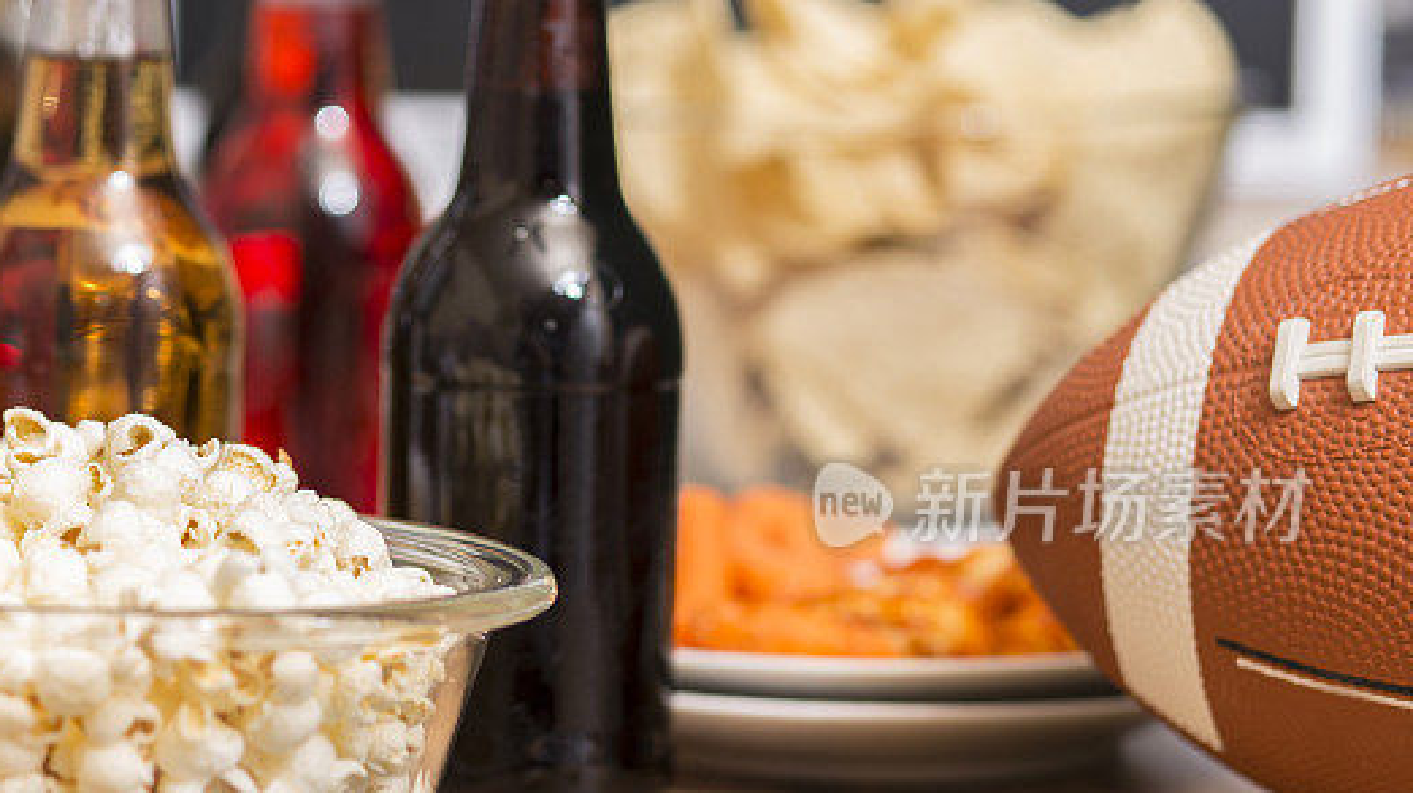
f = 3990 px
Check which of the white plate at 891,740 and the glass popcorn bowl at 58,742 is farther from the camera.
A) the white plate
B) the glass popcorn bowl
A)
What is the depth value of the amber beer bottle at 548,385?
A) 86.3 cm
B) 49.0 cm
A)
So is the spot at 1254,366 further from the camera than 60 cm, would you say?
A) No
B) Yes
B)
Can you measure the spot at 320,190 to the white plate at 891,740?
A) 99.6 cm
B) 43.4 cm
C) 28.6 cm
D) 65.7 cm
C)
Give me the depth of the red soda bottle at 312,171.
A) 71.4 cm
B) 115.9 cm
B)
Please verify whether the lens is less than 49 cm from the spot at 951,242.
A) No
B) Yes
A)
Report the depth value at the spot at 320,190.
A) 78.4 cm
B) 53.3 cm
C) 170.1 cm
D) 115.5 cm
D)
